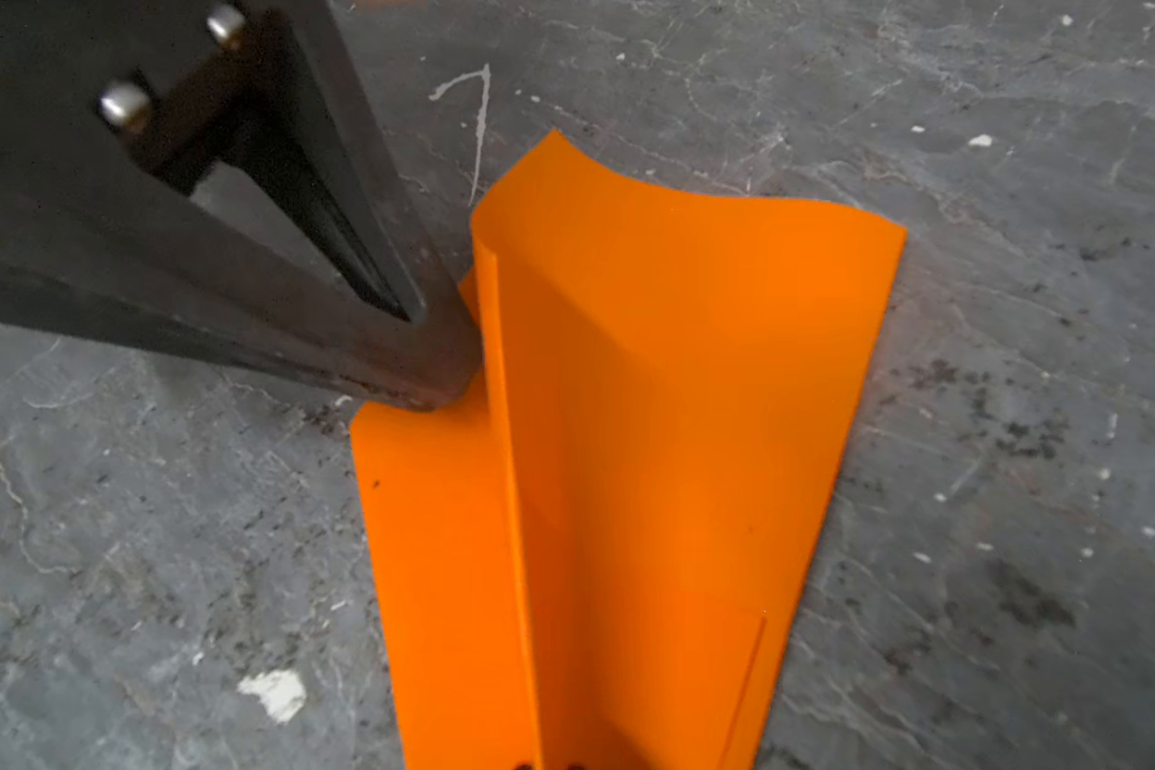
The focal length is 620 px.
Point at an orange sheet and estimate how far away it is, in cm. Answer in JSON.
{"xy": [593, 515], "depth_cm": 12.4}
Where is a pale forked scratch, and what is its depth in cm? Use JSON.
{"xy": [482, 71], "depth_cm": 21.5}
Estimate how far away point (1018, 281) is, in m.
0.146
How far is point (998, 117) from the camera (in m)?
0.177
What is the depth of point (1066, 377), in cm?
13.2
